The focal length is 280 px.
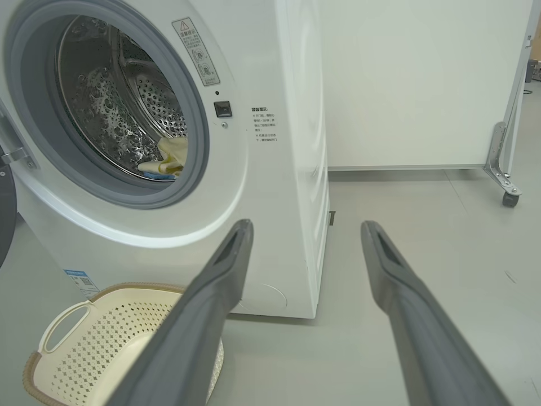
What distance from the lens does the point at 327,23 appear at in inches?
29.73

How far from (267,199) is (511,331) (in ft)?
1.726

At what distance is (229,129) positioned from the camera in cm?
37.0

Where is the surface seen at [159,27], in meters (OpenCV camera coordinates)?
(-0.123, -0.196, 0.319)

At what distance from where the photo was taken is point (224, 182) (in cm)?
41.9

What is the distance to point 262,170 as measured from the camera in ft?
1.225

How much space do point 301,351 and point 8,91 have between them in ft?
2.062

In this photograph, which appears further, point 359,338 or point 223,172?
point 359,338

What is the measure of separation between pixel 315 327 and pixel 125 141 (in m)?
0.535

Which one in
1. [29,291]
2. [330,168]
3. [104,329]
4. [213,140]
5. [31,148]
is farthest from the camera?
[330,168]

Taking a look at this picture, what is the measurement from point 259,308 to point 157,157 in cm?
37.3

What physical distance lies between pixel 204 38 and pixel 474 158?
3.085ft

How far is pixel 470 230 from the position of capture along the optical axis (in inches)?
28.33

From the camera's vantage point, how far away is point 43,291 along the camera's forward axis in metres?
0.766

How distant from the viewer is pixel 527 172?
36.19 inches

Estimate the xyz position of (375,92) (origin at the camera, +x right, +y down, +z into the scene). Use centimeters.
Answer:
(32.0, -33.9, 82.4)

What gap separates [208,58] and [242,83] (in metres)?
0.051

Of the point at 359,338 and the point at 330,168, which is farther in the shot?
the point at 330,168

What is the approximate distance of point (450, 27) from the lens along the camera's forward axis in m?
0.695

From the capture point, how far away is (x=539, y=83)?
196.3 centimetres

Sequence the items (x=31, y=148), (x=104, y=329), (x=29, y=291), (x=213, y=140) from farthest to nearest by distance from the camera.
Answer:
1. (x=29, y=291)
2. (x=104, y=329)
3. (x=31, y=148)
4. (x=213, y=140)

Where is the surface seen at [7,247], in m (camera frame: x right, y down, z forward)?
(-0.410, 0.069, 0.457)

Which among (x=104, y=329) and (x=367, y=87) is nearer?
(x=104, y=329)
